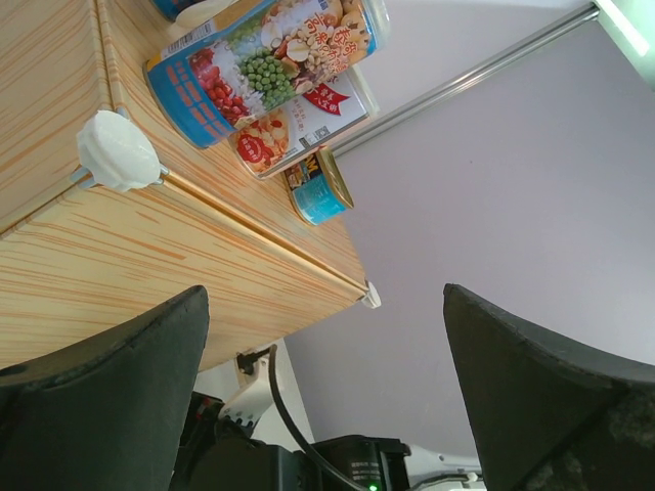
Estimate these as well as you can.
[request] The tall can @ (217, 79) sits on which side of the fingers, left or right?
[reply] left
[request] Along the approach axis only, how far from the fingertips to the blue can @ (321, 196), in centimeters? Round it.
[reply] 22
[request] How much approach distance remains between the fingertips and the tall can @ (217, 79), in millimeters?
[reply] 143
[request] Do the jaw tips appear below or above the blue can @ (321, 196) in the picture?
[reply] below
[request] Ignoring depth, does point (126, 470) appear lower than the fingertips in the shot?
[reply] yes
